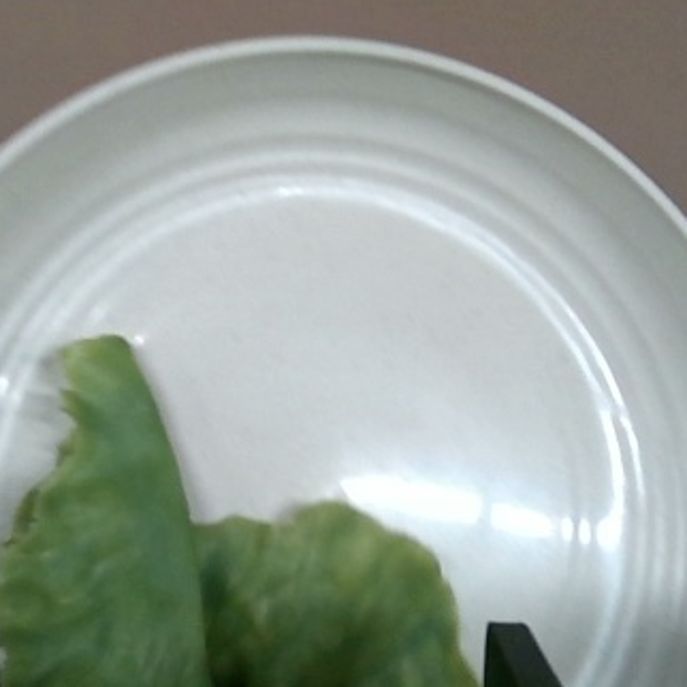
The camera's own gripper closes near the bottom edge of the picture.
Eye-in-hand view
<question>19 millimeters forward along the gripper axis — would that still leave it short of the beige plate at (459, 318)? Return JSON.</question>
<answer>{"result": true}</answer>
<question>in my own camera frame should I move up or down so I'm pointing straight at the beige plate at (459, 318)
Return JSON.</question>
<answer>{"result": "up"}</answer>
<question>For alignment with the beige plate at (459, 318), is a rightward move of the end effector required? Return JSON.</question>
<answer>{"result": true}</answer>
<question>I'd like the distance from the camera to the lettuce at (246, 660). Give it in millimetres. Return JSON.</question>
<answer>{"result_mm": 165}</answer>
